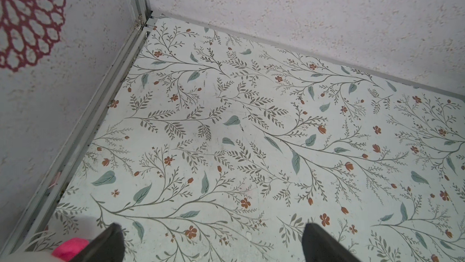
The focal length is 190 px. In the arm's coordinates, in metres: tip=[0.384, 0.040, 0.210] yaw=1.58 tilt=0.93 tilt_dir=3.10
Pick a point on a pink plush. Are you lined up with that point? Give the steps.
Pink plush: pixel (71, 247)
Spot straight below the gripper: (204, 231)
Gap right in the picture ≈ -0.155 m
Gap up in the picture ≈ -0.015 m
Picture right, in the arm's axes = (cos(yaw), sin(yaw)) = (cos(1.58), sin(1.58)) = (-0.009, 1.000)
Picture up, in the arm's axes = (-sin(yaw), cos(yaw)) = (-1.000, -0.009)
Move = gap right × picture right + gap up × picture up = -0.155 × (-0.009, 1.000) + (-0.015) × (-1.000, -0.009) = (0.016, -0.155) m
Goal = tip + move = (0.384, 0.040) + (0.016, -0.155) = (0.400, -0.115) m
Distance to move = √(0.016² + (-0.155)²) = 0.156 m
Lined up (within 0.02 m)? 0.156 ≥ 0.02, so no
